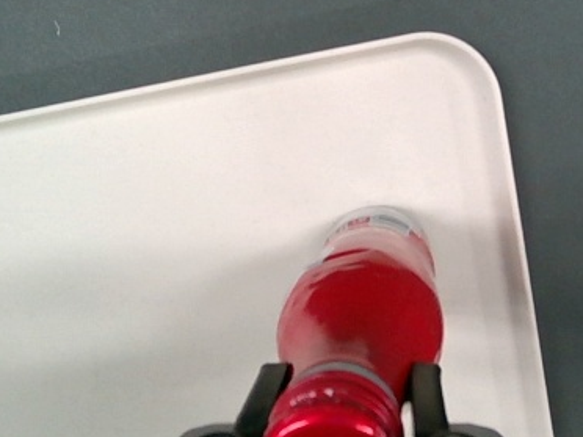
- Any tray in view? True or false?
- True.
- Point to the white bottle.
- White bottle not found.
